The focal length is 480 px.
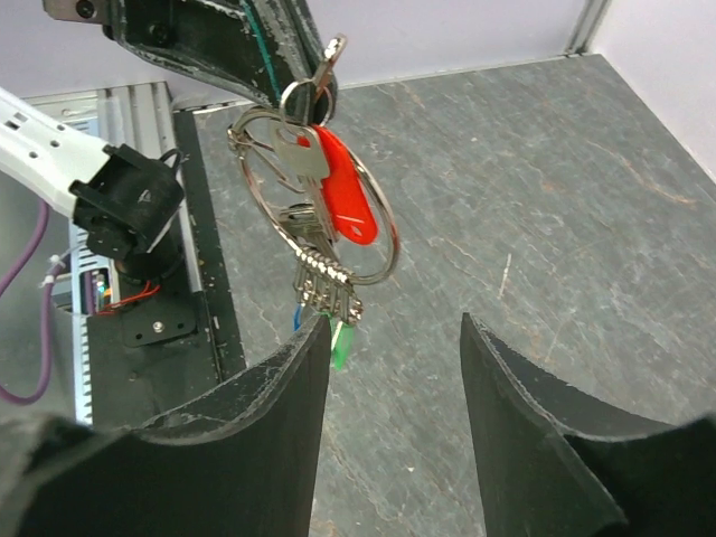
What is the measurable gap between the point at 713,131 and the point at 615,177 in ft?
0.548

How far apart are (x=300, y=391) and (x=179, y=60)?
13.2 centimetres

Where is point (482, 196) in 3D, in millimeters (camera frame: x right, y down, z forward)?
(168, -97, 634)

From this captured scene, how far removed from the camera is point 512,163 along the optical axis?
0.669 metres

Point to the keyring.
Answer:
(314, 196)

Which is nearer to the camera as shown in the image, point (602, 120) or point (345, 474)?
point (345, 474)

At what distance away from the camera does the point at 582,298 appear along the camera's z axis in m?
0.557

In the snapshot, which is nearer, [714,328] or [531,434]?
[531,434]

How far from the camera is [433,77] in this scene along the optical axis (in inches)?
30.04

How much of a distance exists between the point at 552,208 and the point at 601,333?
0.185 metres

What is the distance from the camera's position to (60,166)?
16.51 inches

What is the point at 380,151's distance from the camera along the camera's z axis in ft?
2.194

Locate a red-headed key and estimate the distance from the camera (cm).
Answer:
(347, 190), 16.1 cm

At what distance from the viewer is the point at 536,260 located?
0.584 metres

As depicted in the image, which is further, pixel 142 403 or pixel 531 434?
pixel 142 403

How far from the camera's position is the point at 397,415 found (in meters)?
0.478

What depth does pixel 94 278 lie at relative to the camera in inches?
21.42

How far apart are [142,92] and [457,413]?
60.8 cm

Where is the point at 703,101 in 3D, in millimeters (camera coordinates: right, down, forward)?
(514, -250, 668)
